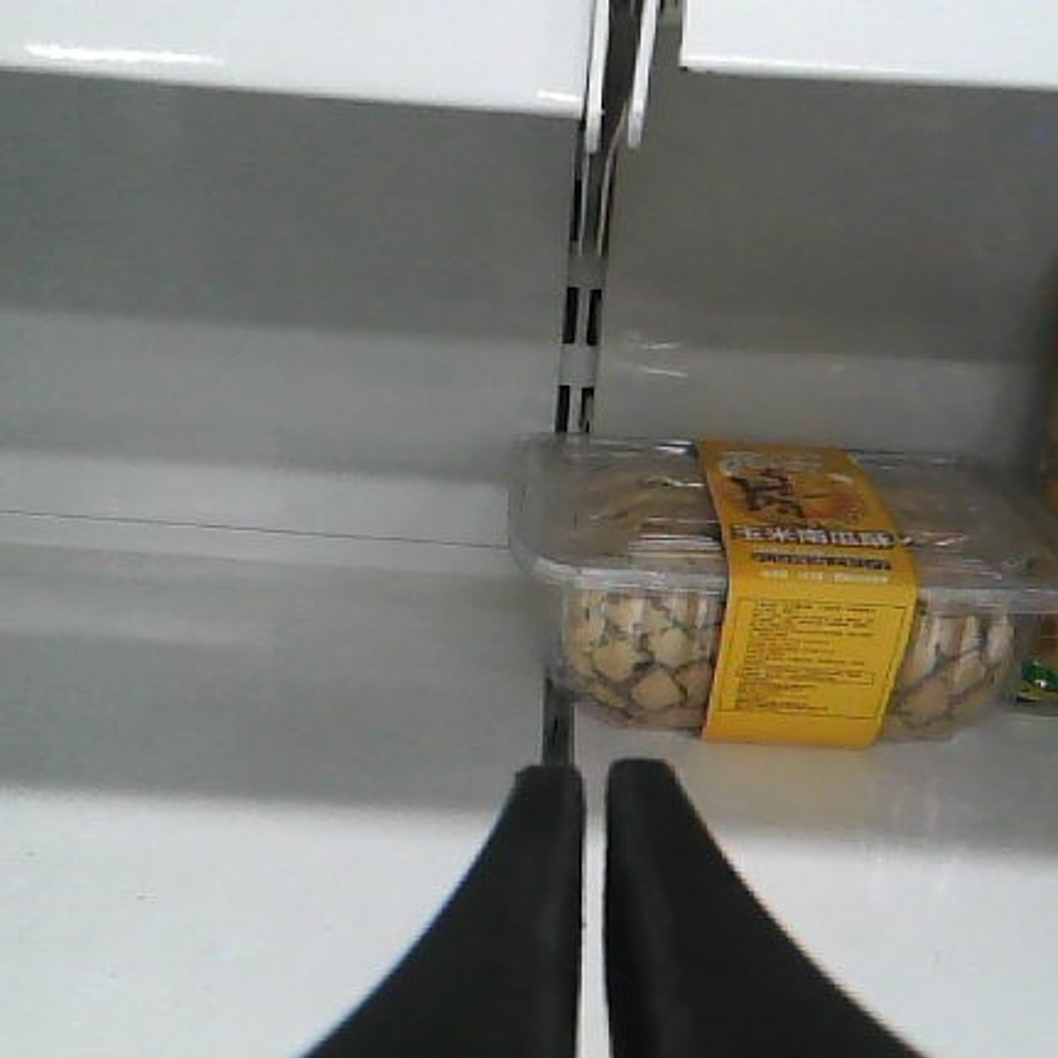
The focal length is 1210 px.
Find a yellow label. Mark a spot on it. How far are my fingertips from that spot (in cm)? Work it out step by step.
Where the fingertips would meet: at (588, 858), depth ≈ 12.0 cm
Yellow label: at (799, 592), depth ≈ 46.4 cm
Forward = object depth − fingertip depth = 46.4 − 12.0 = 34.4 cm
Right of the fingertips ≈ 8.1 cm
Down from the fingertips ≈ -1.6 cm
Distance = √(forward² + right² + down²) = √(34.4² + 8.1² + (-1.6)²) = 35.4 cm
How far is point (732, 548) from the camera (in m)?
0.479
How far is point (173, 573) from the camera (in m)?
0.616
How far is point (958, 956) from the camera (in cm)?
41.0
